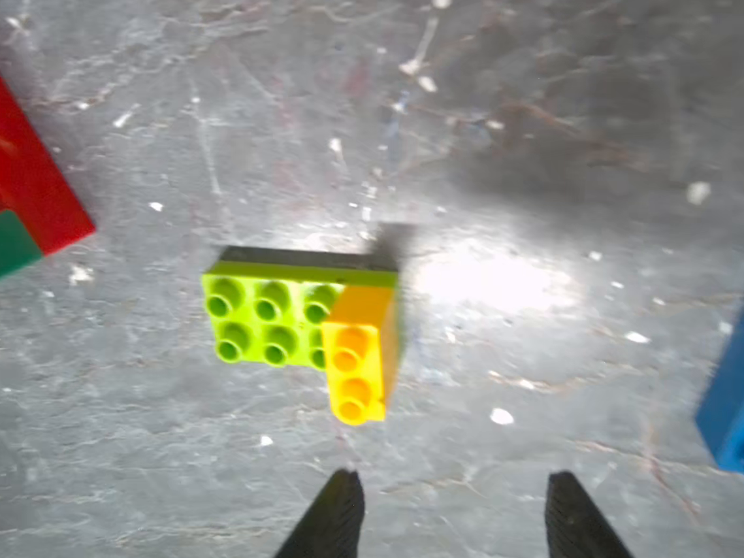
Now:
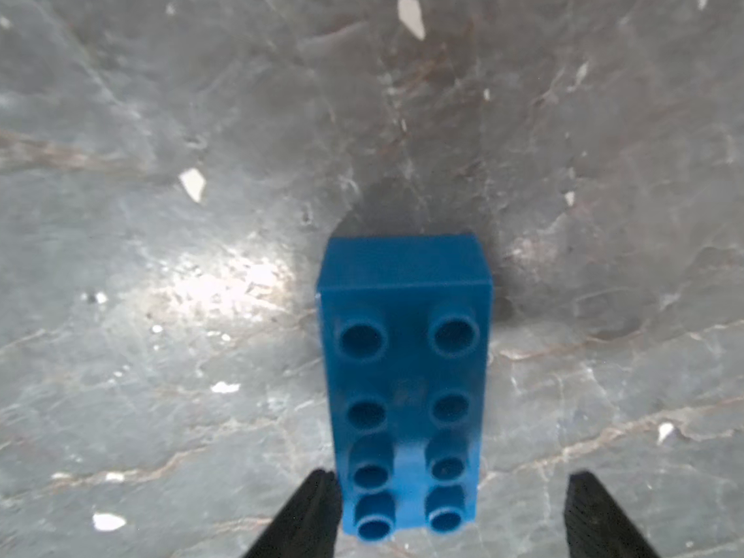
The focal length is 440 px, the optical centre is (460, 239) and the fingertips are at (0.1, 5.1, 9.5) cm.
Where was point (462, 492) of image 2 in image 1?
out of view
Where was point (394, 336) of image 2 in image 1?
out of view
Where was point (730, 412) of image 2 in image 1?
out of view
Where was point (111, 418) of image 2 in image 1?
[550, 340]
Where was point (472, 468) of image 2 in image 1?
out of view
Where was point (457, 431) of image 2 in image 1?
out of view
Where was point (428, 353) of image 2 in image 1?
out of view
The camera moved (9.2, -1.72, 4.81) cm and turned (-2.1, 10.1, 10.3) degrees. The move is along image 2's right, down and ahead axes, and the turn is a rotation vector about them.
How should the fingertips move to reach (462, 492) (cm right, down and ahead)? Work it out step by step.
Same point in image 1: out of view, so can't triangulate
Estimated depth ≈ 10.0 cm
Right of the camera ≈ 0.1 cm
Down from the camera ≈ 5.4 cm
Offset = (right, down, depth) - fingertips = (0.1, 5.4, 10.0) - (0.1, 5.1, 9.5) = (0.0, 0.3, 0.5) cm
Between the fingers? yes
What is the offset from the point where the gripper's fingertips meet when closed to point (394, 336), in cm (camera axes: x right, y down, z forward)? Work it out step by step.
Same point in image 1: out of view, so can't triangulate
Estimated depth ≈ 8.0 cm
Right of the camera = (x - centre x) · depth / focal length = (394 - 460) · 8.0 / 440 = -1.2 cm
Down from the camera = (y - centre y) · depth / focal length = (336 - 239) · 8.0 / 440 = 1.8 cm
Offset = (right, down, depth) - fingertips = (-1.2, 1.8, 8.0) - (0.1, 5.1, 9.5) = (-1.3, -3.3, -1.5) cm
Between the fingers? no
